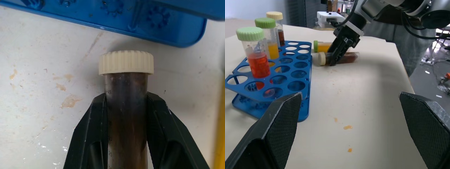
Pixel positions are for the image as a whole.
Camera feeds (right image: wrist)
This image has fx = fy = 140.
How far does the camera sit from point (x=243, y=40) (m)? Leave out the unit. 0.192
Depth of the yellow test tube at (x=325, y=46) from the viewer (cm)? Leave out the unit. 43.7
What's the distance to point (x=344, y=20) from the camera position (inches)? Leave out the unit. 12.6
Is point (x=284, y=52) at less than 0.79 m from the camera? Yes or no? Yes
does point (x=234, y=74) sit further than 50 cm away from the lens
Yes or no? No
